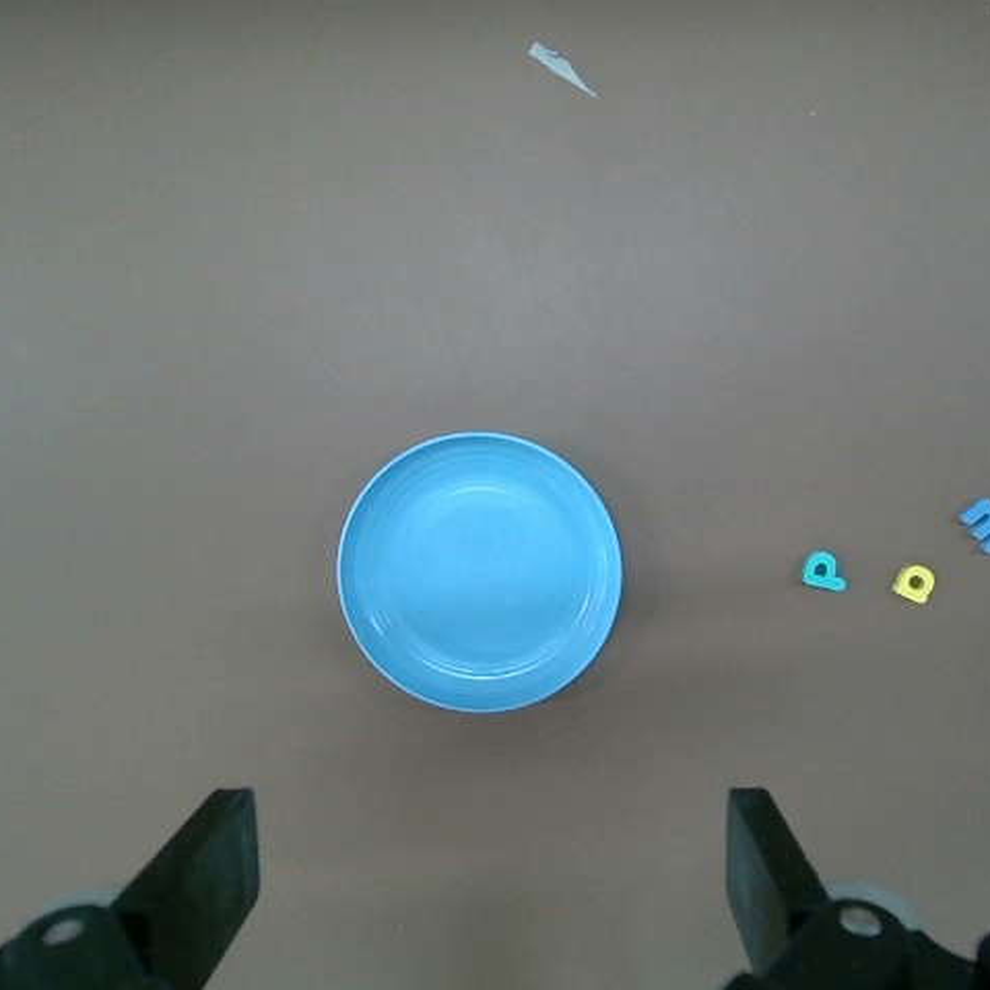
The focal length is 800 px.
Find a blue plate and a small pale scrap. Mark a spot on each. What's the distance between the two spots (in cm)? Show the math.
Blue plate: pixel (481, 551), depth: about 57.3 cm
Small pale scrap: pixel (541, 52), depth: about 54.4 cm
Difference across the image: about 34.6 cm
Depth difference = 57.3 - 54.4 = 2.9 cm
Straight-line distance = sqrt(difference across the image^2 + depth difference^2) = sqrt(34.6^2 + 2.9^2) = 34.7 cm
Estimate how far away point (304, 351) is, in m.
0.56
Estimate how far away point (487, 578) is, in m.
0.57
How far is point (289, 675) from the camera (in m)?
0.59
